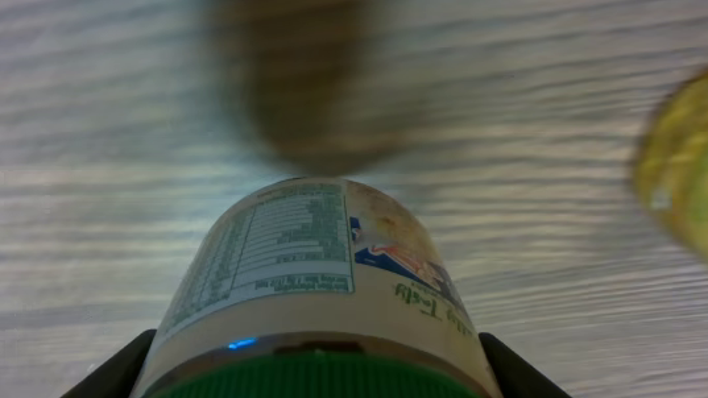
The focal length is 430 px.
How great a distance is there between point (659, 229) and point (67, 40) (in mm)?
227

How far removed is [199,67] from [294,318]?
9.3cm

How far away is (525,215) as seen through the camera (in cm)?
17.3

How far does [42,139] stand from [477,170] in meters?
0.150

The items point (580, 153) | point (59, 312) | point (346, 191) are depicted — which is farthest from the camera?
point (59, 312)

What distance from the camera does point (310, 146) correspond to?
0.147 meters

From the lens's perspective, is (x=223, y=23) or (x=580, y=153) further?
(x=580, y=153)

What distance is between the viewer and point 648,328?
0.222 metres

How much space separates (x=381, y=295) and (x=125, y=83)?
0.107 metres

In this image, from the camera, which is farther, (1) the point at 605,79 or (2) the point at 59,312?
(2) the point at 59,312

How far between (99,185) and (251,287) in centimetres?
10.6

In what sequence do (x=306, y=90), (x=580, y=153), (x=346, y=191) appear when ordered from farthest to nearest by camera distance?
1. (x=580, y=153)
2. (x=306, y=90)
3. (x=346, y=191)

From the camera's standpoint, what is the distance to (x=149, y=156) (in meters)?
0.143

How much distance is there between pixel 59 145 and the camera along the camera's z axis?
13.8 centimetres

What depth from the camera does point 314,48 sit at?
0.420ft

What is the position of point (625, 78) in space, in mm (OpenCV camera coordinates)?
(88, -39, 143)

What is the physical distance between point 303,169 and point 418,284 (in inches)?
3.21

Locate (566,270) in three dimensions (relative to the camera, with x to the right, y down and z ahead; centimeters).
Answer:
(9.3, 3.2, 19.2)

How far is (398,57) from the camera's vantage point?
0.132 metres

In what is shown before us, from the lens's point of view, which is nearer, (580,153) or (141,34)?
(141,34)

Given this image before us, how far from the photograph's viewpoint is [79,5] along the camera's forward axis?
11.5 centimetres

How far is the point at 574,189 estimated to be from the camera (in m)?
0.167

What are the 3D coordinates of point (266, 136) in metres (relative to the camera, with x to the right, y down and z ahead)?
(-0.029, -0.021, 0.143)
